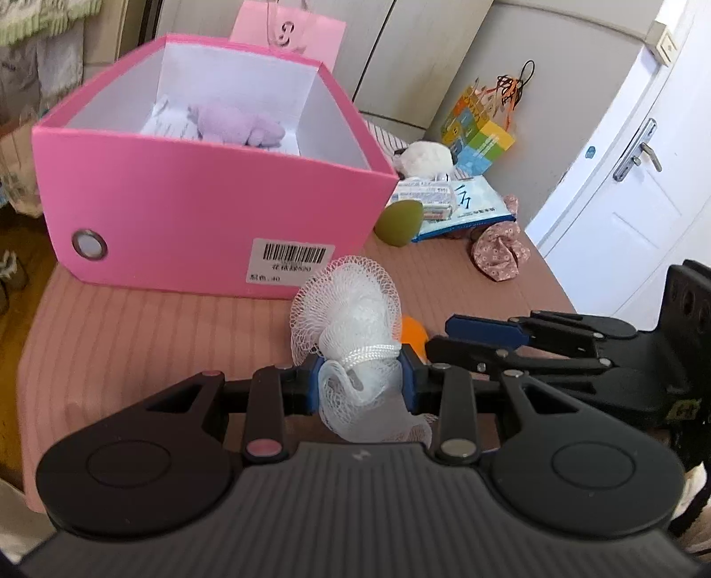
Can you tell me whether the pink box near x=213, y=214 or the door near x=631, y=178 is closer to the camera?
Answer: The pink box
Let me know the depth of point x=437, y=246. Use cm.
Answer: 35.6 cm
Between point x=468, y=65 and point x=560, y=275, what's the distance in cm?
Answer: 83.7 cm
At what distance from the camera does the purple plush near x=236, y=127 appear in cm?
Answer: 32.2 cm
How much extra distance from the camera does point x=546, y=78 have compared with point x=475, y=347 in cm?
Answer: 53.5 cm
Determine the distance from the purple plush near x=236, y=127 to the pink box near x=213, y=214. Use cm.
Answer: 21.9 cm
